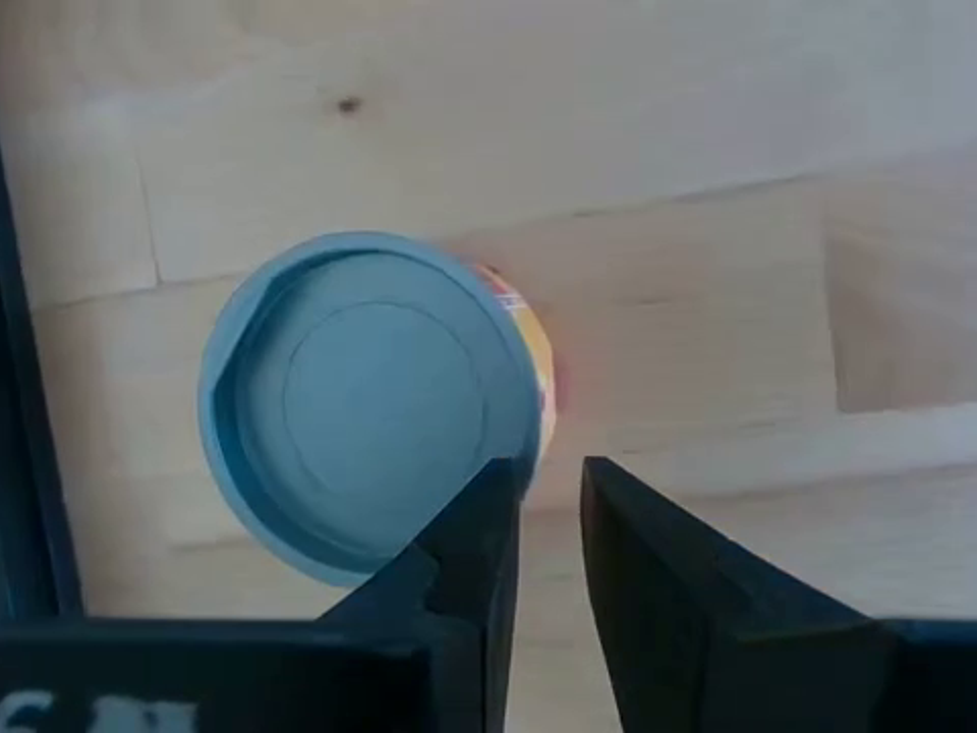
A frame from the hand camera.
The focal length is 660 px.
As shown by the wrist cam, the gripper reaches the can located at (x=379, y=385) in aim by moving up.
The lateral correction needed for the can located at (x=379, y=385) is to the left.
To be level with the can located at (x=379, y=385), the gripper must still advance 1.4 centimetres.
